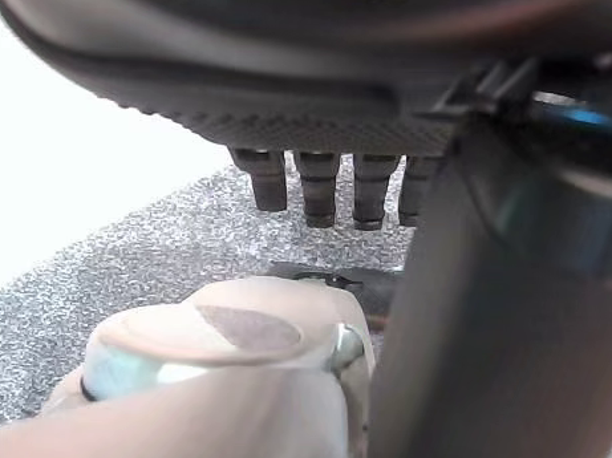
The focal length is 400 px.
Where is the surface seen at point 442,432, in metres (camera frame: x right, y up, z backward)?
(0.023, -0.034, -0.064)

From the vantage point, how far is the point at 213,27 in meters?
0.05

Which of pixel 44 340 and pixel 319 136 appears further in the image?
pixel 44 340

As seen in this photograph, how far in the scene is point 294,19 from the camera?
0.171 feet

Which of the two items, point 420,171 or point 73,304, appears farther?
point 73,304

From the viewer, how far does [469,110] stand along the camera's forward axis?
61mm

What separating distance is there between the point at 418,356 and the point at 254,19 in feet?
0.18

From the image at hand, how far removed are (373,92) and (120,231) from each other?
471mm

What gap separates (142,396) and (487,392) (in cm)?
9.4

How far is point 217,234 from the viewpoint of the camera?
47.2cm

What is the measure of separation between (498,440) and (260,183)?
150 millimetres

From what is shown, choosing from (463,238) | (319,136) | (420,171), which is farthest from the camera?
(420,171)

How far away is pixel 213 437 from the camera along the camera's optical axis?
0.10 m

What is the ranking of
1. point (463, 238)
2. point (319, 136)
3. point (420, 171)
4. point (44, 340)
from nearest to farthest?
point (463, 238)
point (319, 136)
point (420, 171)
point (44, 340)

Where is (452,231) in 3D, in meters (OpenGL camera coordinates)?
(0.022, 0.000, -0.060)

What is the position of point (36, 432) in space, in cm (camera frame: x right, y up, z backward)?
(-5.8, -4.4, -8.9)

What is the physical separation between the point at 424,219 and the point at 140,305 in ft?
1.50

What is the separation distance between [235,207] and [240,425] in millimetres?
383

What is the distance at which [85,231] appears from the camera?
47.8cm

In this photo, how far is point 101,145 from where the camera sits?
48.8 cm

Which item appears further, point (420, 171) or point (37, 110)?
point (37, 110)

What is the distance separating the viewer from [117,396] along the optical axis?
121mm

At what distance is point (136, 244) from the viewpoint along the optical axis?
0.47m
